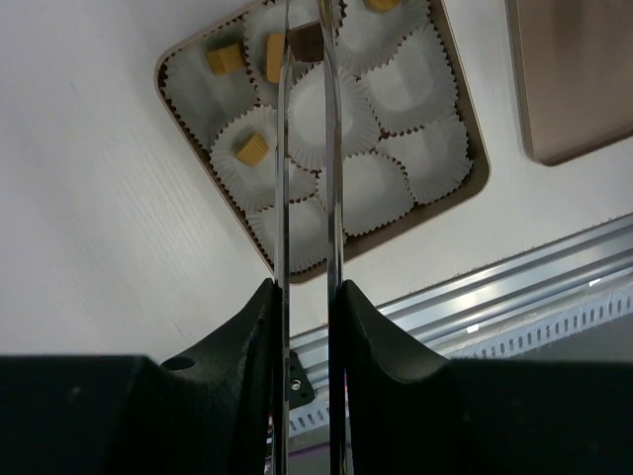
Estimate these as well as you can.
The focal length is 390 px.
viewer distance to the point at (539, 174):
35.8 cm
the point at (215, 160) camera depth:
28.3 cm
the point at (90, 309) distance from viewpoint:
34.7 cm
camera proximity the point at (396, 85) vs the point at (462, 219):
The point at (396, 85)
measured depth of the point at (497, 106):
32.6 cm
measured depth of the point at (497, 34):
30.2 cm
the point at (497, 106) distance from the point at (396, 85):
9.7 cm
